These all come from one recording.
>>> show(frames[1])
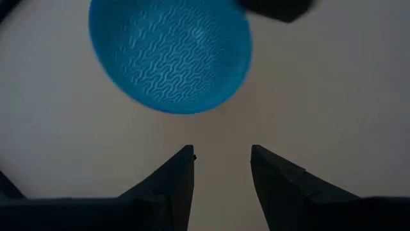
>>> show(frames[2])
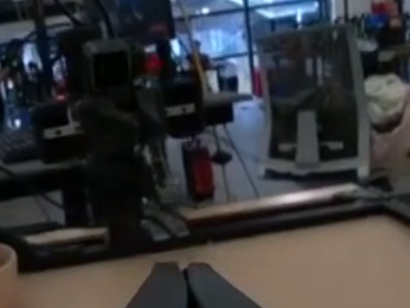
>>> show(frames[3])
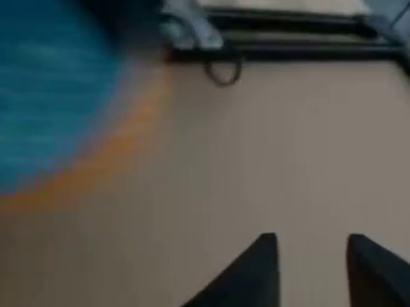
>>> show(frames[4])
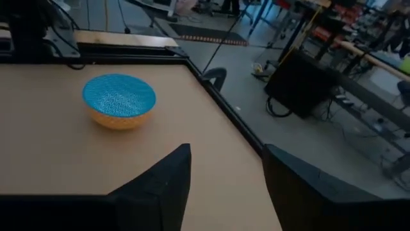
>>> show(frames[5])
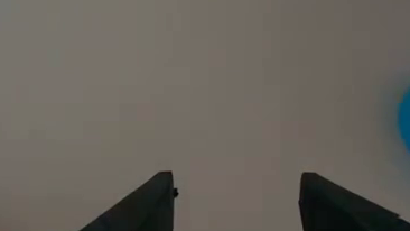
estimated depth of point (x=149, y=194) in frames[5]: 90 mm
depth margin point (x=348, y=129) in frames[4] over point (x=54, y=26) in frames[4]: 2091 mm
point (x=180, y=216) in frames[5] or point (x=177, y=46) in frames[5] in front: point (x=180, y=216) in frames[5]
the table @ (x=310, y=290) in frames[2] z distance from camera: 582 mm
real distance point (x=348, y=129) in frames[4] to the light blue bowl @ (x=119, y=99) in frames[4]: 2861 mm
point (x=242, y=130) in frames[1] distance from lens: 248 mm
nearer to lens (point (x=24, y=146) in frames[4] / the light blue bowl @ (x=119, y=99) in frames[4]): point (x=24, y=146) in frames[4]
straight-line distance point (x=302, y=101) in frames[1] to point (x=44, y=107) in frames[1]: 346 mm
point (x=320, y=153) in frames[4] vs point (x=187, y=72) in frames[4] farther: point (x=320, y=153) in frames[4]
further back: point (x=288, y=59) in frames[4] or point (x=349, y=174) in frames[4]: point (x=288, y=59) in frames[4]
